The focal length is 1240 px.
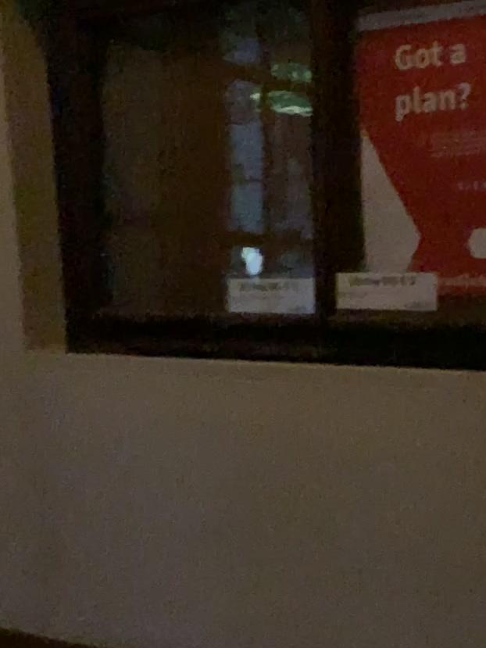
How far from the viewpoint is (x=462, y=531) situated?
99.7 inches

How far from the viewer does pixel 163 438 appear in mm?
3024

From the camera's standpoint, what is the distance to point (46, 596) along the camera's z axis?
3.34 m

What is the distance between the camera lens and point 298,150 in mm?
2824

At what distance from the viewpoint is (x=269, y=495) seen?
284cm
